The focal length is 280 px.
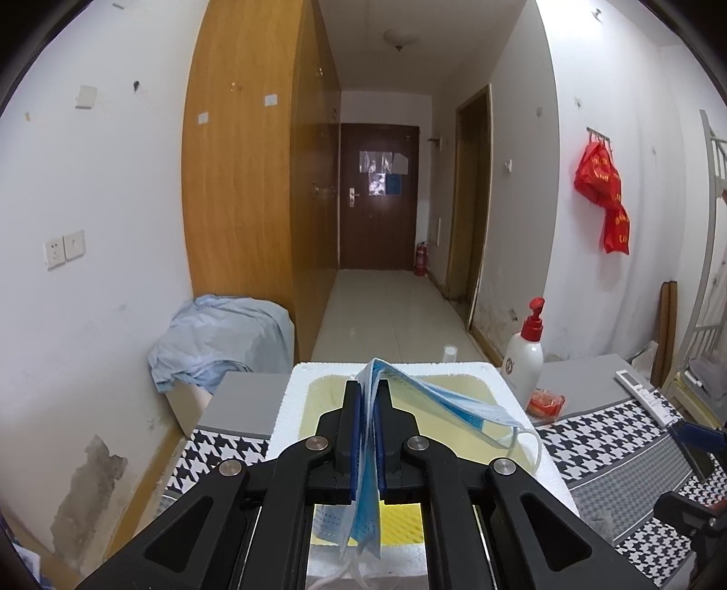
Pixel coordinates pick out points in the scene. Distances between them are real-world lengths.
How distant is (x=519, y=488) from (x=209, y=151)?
4.950 ft

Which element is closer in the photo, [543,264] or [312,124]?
[543,264]

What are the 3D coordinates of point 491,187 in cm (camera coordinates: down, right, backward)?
(-93.3, 91.4, -172.8)

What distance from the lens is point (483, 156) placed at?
6.299 feet

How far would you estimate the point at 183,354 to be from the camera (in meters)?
0.93

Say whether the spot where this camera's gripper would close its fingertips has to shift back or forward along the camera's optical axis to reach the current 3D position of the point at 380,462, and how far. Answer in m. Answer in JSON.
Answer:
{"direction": "back", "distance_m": 0.056}

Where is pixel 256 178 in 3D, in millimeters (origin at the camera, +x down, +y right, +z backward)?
(-632, -501, -1103)

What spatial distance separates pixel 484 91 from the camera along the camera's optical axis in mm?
1492

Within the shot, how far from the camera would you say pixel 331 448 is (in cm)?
7.8

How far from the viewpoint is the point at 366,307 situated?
2.70 meters

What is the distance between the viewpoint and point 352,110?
2.97m

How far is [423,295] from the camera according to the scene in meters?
3.02

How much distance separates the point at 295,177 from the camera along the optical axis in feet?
3.98

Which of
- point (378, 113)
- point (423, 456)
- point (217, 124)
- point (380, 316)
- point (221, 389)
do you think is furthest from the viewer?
point (378, 113)

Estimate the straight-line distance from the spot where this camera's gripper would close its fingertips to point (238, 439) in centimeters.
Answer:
30.5

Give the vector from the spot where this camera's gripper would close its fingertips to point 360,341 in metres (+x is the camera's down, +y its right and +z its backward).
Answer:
(0.162, -0.042, -1.956)

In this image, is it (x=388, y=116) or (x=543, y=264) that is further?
(x=388, y=116)

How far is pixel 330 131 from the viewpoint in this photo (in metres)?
2.30

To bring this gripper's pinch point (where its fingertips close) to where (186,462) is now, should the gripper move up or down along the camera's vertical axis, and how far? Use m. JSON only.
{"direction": "down", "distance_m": 0.163}

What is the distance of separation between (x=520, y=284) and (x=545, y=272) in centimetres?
25.6

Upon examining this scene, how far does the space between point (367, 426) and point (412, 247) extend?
3848mm

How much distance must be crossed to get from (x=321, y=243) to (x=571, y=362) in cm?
200.1

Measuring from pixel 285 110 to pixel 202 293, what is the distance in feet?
3.37

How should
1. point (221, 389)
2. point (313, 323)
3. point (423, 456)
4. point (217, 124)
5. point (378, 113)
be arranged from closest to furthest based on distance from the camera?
point (423, 456)
point (221, 389)
point (217, 124)
point (313, 323)
point (378, 113)

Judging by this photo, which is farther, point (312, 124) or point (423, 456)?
point (312, 124)

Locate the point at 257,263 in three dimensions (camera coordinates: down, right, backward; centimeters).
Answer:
(-25.7, -52.5, -127.5)

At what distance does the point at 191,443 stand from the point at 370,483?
1.163 feet
